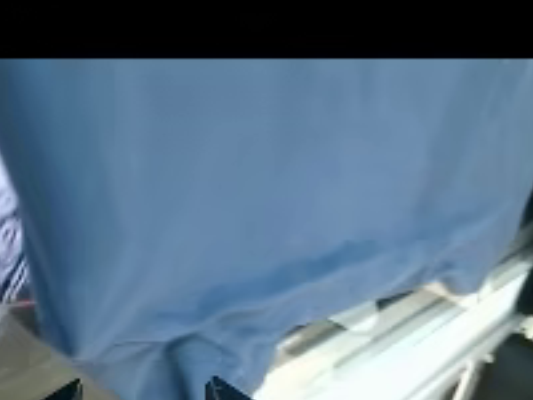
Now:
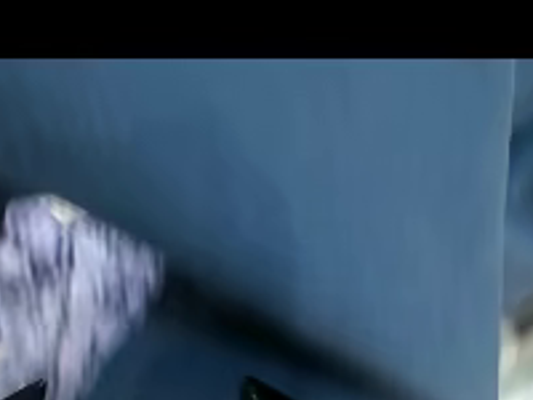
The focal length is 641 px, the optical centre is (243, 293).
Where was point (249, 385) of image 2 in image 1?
on the gripper
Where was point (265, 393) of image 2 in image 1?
on the gripper
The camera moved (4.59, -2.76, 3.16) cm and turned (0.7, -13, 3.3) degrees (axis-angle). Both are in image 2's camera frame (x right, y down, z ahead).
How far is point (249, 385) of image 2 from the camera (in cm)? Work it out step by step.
Same point in image 1: it moves with the camera, so can't triangulate
Estimated depth ≈ 16.0 cm
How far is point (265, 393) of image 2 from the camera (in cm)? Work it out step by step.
Same point in image 1: it moves with the camera, so can't triangulate
Estimated depth ≈ 15.1 cm
